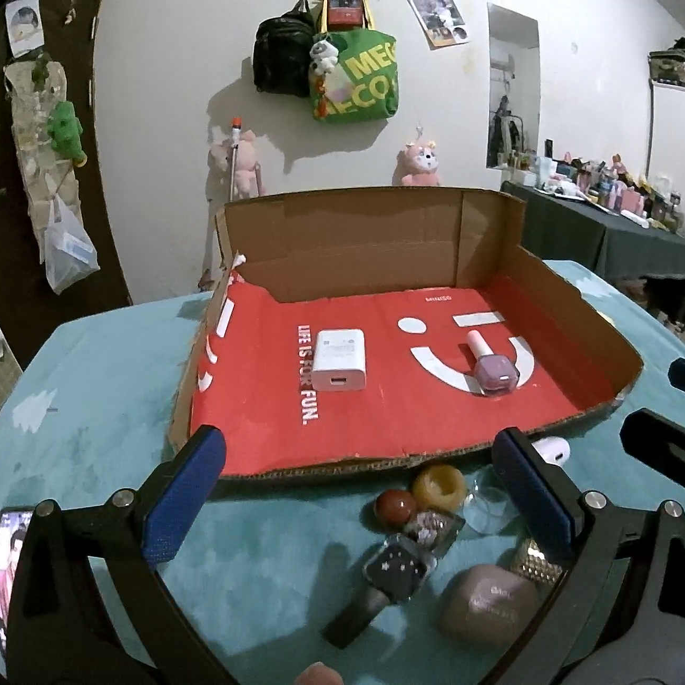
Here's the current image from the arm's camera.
- To push the purple nail polish bottle at (496, 374) closer to the white charger block at (340, 350), which way in the camera image should the gripper shove it, right or left?
- Left
- If a camera's view just spans the white charger block at (340, 350), would the brown ball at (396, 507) at that same distance fit inside it too?
- Yes
- Would a sticker reading 'bigger of the pair' be misplaced if it went on the brown ball rather than the white charger block at (340, 350)?
- Yes
- In the camera's view, should the gripper head left or right to get from the white charger block at (340, 350) to the purple nail polish bottle at (496, 374)?
- Right
- Reading the photo row by row from the bottom, which of the white charger block at (340, 350) or the brown ball would you reach first?
- The brown ball
